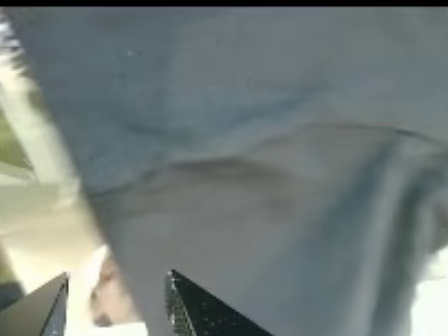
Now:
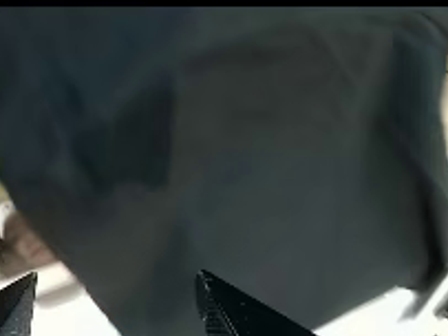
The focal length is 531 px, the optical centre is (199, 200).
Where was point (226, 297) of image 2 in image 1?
on the gripper
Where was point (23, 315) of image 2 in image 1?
on the gripper
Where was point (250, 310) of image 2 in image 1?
on the gripper
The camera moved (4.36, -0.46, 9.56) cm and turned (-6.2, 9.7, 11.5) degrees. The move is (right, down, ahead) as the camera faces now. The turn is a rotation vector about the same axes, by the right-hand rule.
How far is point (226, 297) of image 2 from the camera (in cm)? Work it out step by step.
Same point in image 1: it moves with the camera, so can't triangulate
Depth by eye ≈ 14.1 cm
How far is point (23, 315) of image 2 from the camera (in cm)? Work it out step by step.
Same point in image 1: it moves with the camera, so can't triangulate
Depth by eye ≈ 14.2 cm
